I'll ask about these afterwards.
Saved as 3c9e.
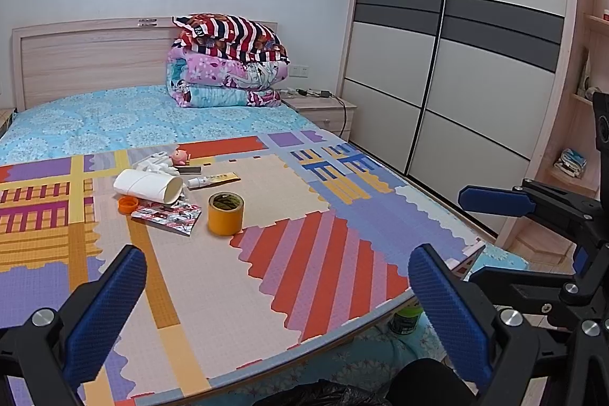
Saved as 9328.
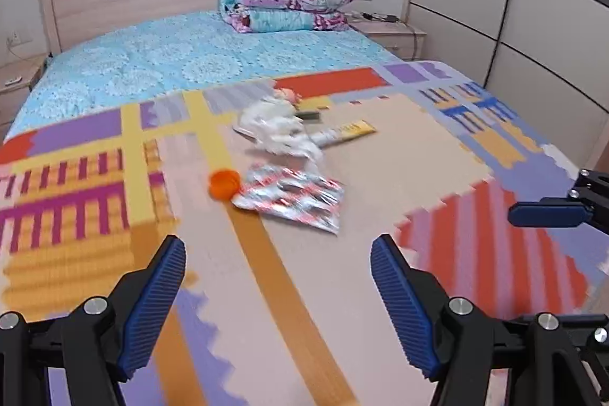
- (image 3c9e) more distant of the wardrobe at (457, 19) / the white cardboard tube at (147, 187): wardrobe
